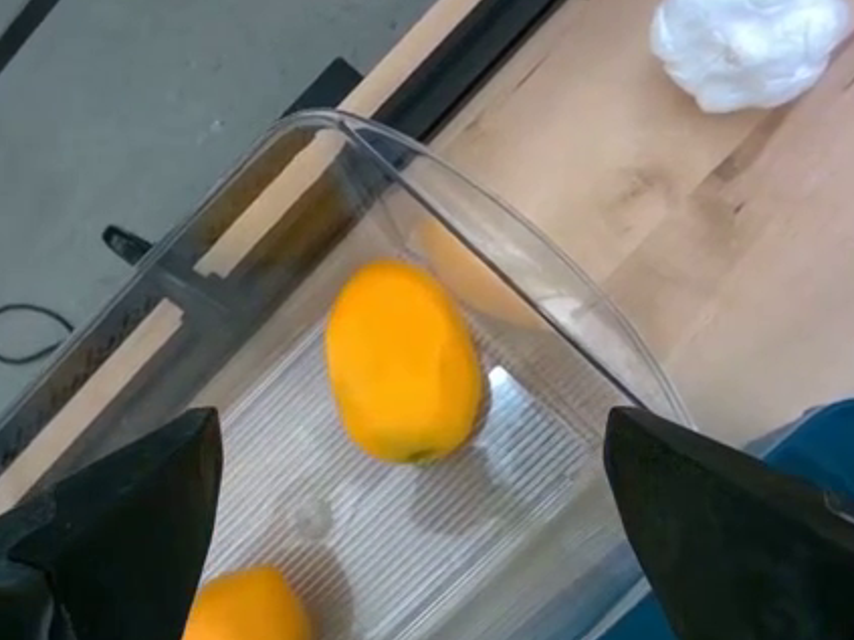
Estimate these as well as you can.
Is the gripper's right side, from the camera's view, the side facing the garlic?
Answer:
yes
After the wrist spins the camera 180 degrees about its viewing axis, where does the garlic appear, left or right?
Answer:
left
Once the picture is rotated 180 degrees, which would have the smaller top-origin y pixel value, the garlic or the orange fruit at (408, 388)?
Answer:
the orange fruit
